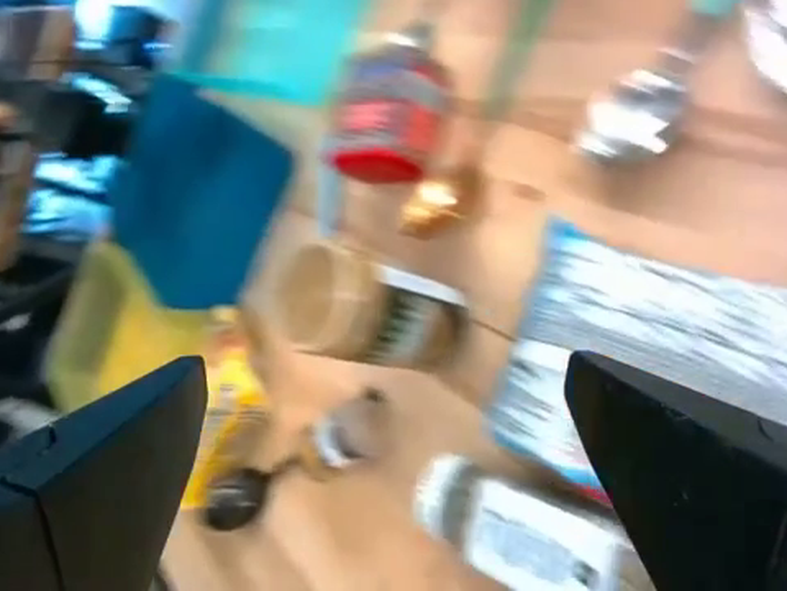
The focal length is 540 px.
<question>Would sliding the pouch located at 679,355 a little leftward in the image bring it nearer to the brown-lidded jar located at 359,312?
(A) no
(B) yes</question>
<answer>B</answer>
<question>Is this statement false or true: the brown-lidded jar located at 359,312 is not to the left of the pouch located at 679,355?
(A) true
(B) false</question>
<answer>B</answer>
